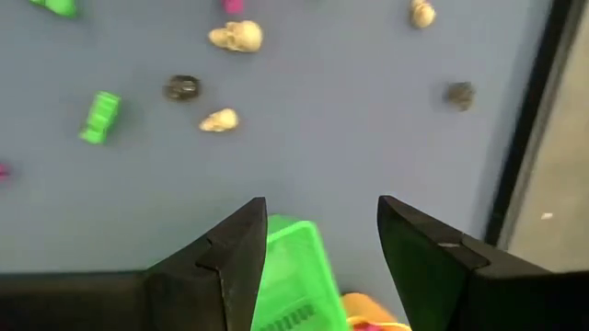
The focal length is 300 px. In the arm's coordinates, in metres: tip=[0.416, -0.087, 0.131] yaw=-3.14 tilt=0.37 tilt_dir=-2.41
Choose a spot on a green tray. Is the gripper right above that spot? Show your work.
Green tray: pixel (299, 306)
Where the gripper would land: (259, 169)
Error right in the image ≈ 0.035 m
Error up in the image ≈ -0.123 m
Image right, in the arm's axes = (cos(yaw), sin(yaw)) = (cos(-3.14), sin(-3.14)) = (-1.000, -0.002)
Image up, in the arm's axes = (-sin(yaw), cos(yaw)) = (0.002, -1.000)
Move = error right × image right + error up × image up = 0.035 × (-1.000, -0.002) + (-0.123) × (0.002, -1.000) = (-0.035, 0.123) m
Goal = tip + move = (0.416, -0.087) + (-0.035, 0.123) = (0.381, 0.036) m
Length of the move = √((-0.035)² + 0.123²) = 0.128 m
Lined up (within 0.02 m)? 0.128 ≥ 0.02, so no
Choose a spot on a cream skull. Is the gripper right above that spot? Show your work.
Cream skull: pixel (237, 37)
Where the gripper would land: (259, 169)
Error right in the image ≈ -0.018 m
Error up in the image ≈ 0.092 m
Image right, in the arm's axes = (cos(yaw), sin(yaw)) = (cos(-3.14), sin(-3.14)) = (-1.000, -0.002)
Image up, in the arm's axes = (-sin(yaw), cos(yaw)) = (0.002, -1.000)
Move = error right × image right + error up × image up = -0.018 × (-1.000, -0.002) + 0.092 × (0.002, -1.000) = (0.018, -0.092) m
Goal = tip + move = (0.416, -0.087) + (0.018, -0.092) = (0.434, -0.179) m
Length of the move = √(0.018² + (-0.092)²) = 0.094 m
Lined up (within 0.02 m)? 0.094 ≥ 0.02, so no
